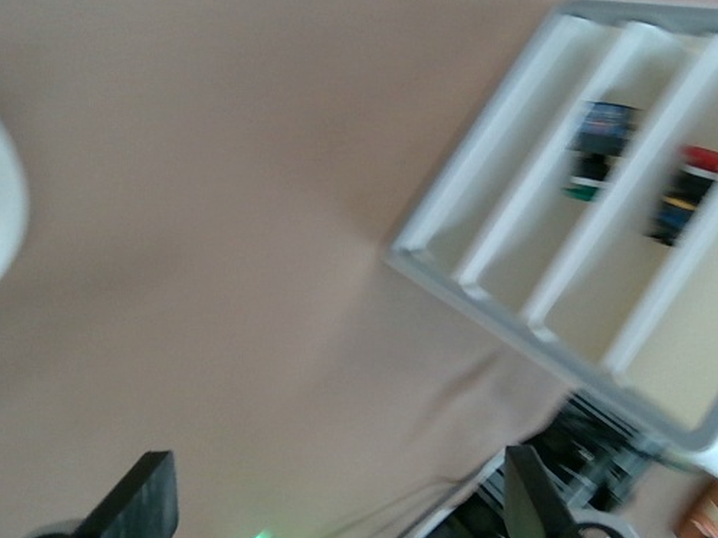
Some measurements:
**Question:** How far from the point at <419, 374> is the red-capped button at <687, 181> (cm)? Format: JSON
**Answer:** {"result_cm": 33}

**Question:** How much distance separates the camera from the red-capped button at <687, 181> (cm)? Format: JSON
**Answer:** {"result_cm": 42}

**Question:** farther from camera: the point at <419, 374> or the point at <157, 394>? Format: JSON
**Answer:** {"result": "point at <419, 374>"}

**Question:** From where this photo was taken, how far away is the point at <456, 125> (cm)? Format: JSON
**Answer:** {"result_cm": 49}

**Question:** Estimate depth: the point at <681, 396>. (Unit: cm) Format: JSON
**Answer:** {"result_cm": 34}

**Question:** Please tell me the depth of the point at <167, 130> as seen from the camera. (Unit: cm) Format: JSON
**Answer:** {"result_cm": 35}

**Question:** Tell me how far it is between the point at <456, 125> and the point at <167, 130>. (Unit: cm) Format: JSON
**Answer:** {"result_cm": 25}

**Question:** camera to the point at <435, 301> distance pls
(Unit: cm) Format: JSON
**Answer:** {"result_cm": 58}

